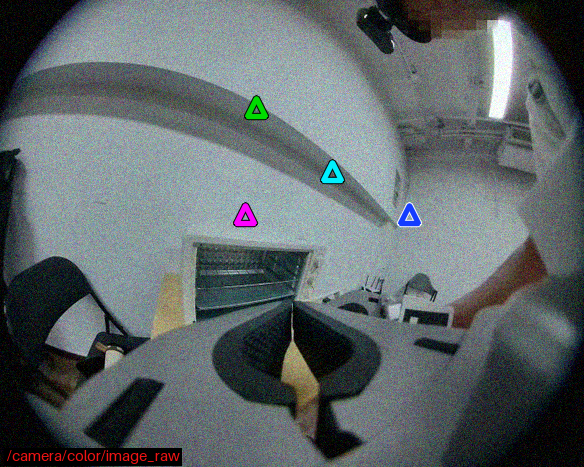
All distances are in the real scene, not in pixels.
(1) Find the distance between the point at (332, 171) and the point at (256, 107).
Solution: 26 inches.
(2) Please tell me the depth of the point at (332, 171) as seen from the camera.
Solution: 36 inches.
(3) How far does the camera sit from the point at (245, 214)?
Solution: 26 inches.
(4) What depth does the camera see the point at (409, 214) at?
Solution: 90 inches.
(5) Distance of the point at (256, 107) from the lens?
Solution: 17 inches.
